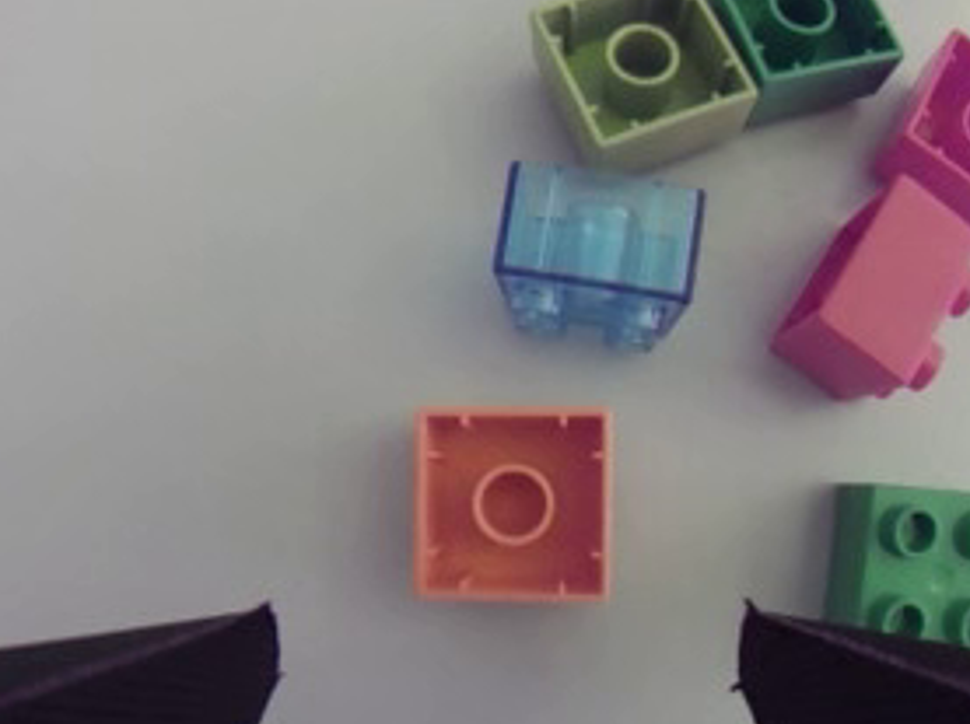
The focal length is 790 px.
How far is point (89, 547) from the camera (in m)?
0.156
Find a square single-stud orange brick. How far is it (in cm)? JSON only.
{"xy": [513, 508], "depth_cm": 13.0}
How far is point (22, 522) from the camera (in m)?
0.158
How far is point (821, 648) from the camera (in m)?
0.086
